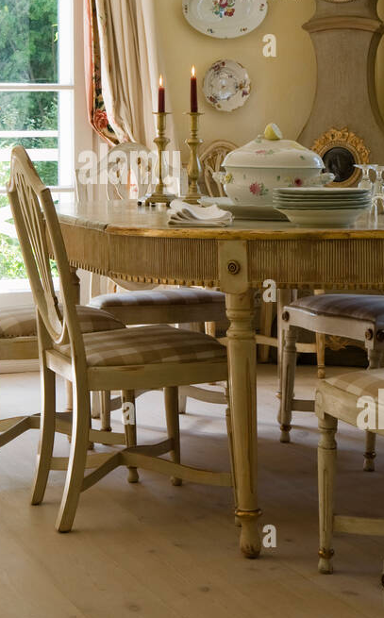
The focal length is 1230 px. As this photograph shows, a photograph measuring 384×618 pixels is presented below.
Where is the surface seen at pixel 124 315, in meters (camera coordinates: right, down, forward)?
(-0.22, 0.02, 3.97)

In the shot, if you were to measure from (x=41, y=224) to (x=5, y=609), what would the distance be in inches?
40.3

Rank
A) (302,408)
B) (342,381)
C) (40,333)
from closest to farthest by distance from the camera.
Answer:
1. (342,381)
2. (40,333)
3. (302,408)

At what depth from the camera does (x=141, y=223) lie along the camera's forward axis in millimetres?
3146

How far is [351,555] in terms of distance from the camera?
10.2ft

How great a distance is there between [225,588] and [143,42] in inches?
131

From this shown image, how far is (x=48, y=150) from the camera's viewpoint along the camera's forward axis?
5.67 m

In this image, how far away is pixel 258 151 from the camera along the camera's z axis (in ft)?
11.0

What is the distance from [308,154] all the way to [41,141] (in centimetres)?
256

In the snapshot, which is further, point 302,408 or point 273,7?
point 273,7

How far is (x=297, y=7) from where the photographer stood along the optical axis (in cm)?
604

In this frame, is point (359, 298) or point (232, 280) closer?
point (232, 280)

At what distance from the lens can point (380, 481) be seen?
375 centimetres

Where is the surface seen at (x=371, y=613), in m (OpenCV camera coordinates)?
(0.38, 0.65, 2.70)

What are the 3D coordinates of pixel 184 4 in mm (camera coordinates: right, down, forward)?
(-34, -1457, 5793)

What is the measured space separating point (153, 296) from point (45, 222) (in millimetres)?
920

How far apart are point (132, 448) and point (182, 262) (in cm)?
74

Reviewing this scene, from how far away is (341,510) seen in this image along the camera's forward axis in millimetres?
3438

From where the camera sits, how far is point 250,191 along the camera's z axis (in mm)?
3365

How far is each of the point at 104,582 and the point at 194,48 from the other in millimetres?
3563

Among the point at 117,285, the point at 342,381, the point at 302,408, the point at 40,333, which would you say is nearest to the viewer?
the point at 342,381

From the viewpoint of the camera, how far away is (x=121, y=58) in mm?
5575
